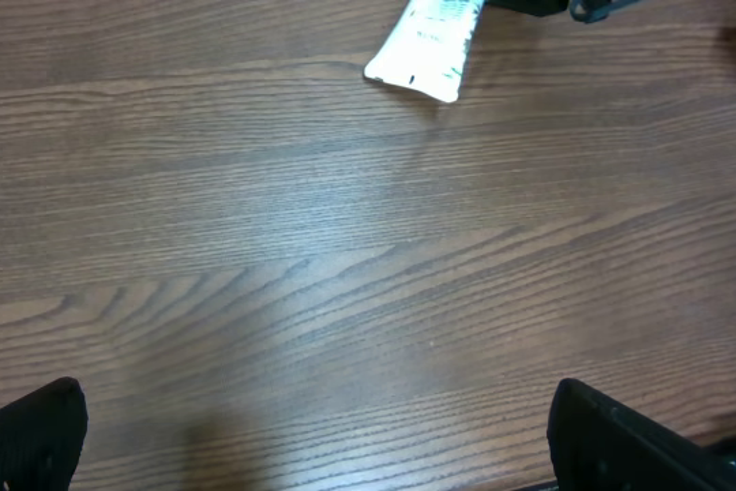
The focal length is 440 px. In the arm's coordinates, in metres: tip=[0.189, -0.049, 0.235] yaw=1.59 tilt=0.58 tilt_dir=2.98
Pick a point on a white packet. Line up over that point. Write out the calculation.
White packet: pixel (419, 62)
Spot straight below the gripper: (269, 327)
Gap right in the image ≈ 0.115 m
Gap up in the image ≈ 0.214 m
Image right, in the arm's axes = (cos(yaw), sin(yaw)) = (cos(1.59), sin(1.59)) = (-0.019, 1.000)
Image up, in the arm's axes = (-sin(yaw), cos(yaw)) = (-1.000, -0.019)
Move = gap right · image right + gap up · image up = 0.115 · (-0.019, 1.000) + 0.214 · (-1.000, -0.019) = (-0.216, 0.111) m
Goal = tip + move = (0.189, -0.049) + (-0.216, 0.111) = (-0.027, 0.062) m
Distance to move = √((-0.216)² + 0.111²) = 0.243 m
Lined up before the move (within 0.02 m)? 0.243 ≥ 0.02, so no
